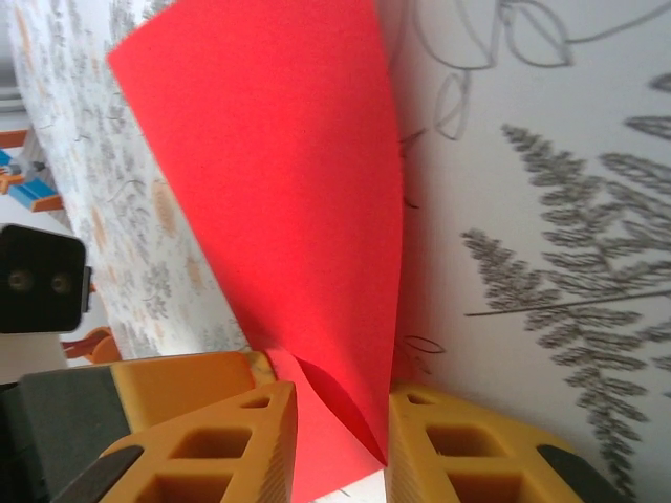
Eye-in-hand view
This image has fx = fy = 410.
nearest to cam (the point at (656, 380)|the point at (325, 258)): The point at (656, 380)
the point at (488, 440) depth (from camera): 7.0 centimetres
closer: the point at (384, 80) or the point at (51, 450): The point at (384, 80)
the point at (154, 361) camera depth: 12.5 centimetres
